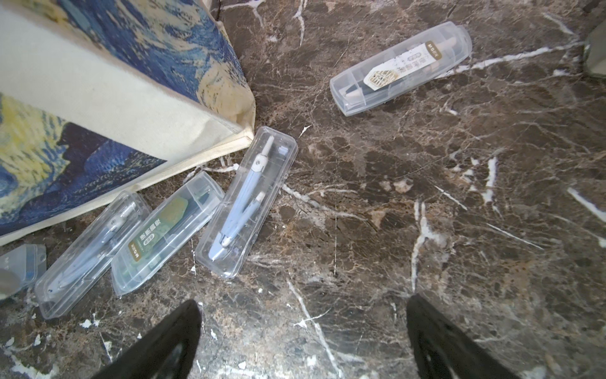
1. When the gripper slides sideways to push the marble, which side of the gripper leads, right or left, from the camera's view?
Right
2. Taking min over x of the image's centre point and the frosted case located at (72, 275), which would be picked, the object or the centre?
The object
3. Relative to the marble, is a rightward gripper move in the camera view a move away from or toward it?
Toward
